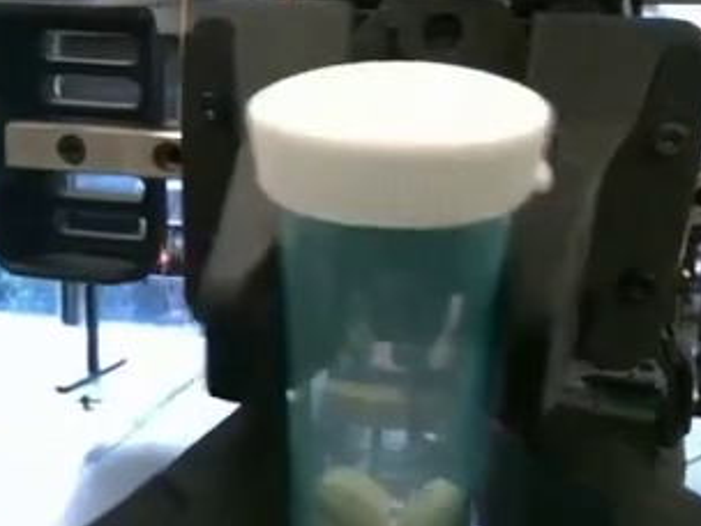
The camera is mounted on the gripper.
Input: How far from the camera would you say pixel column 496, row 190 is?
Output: around 2.7 inches
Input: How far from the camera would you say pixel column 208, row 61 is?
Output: around 5.0 inches
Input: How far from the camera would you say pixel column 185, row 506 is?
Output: around 2.6 inches
